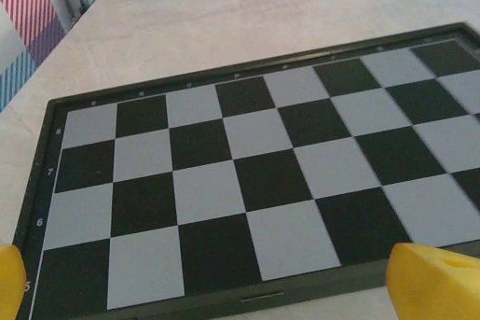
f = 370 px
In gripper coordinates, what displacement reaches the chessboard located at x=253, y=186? Right by 0.031 metres, down by 0.057 metres, forward by 0.116 metres.
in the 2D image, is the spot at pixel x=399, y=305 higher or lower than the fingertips Lower.
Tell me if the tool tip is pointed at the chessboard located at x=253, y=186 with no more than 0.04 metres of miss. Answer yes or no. No.
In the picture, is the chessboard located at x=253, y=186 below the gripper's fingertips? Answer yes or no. No.
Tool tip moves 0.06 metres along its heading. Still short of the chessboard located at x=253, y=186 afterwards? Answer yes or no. Yes.
